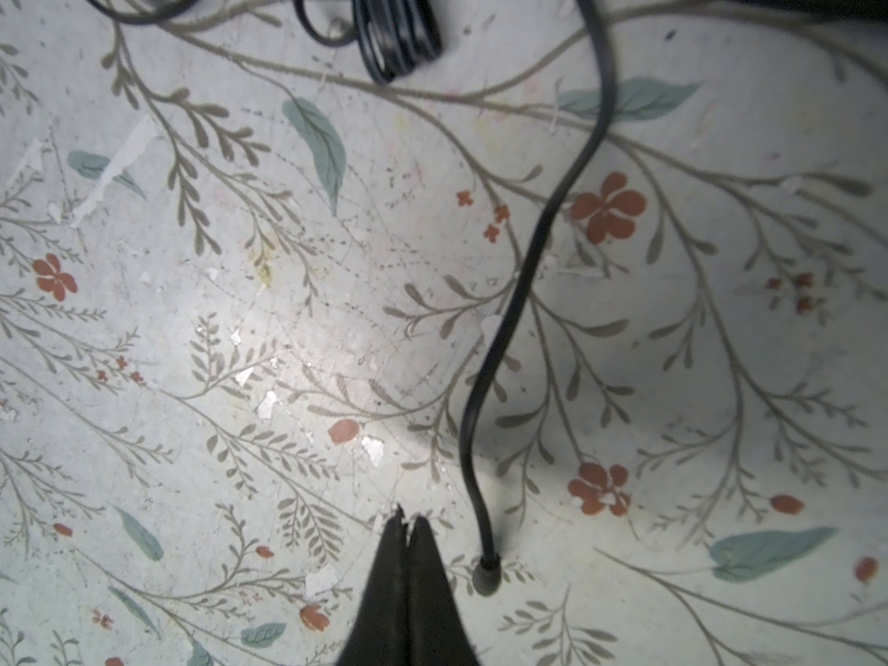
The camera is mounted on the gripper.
the plug @ column 487, row 576 lateral position vs fingertips - Right: 1.1 inches.
end effector to the plug @ column 487, row 576 axial - 0.5 inches.
wrist-cam vertical offset from the tool axis to the coiled lead @ column 397, row 40 - Up: 4.0 inches.
Image-frame vertical shift to point the gripper at the plug @ column 487, row 576 - Down.
